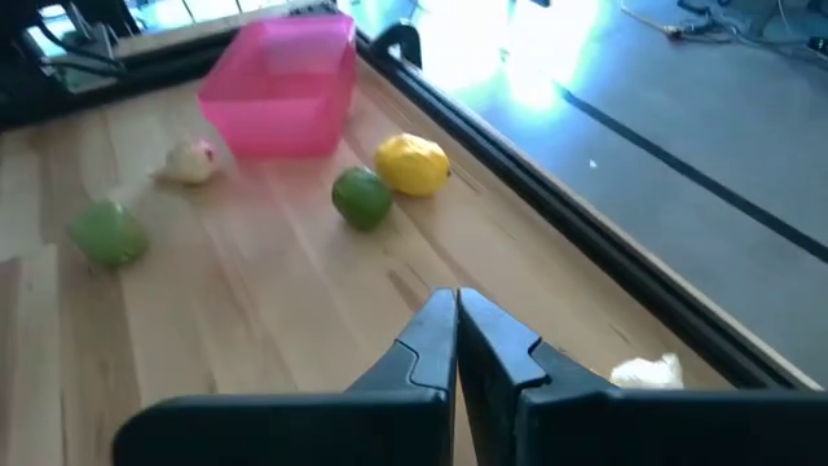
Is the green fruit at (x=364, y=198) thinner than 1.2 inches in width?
Nope
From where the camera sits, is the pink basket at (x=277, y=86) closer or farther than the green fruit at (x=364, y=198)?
Farther
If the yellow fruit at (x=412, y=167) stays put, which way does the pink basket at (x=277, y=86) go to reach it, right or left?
Right
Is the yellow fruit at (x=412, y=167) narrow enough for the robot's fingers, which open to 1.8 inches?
Nope
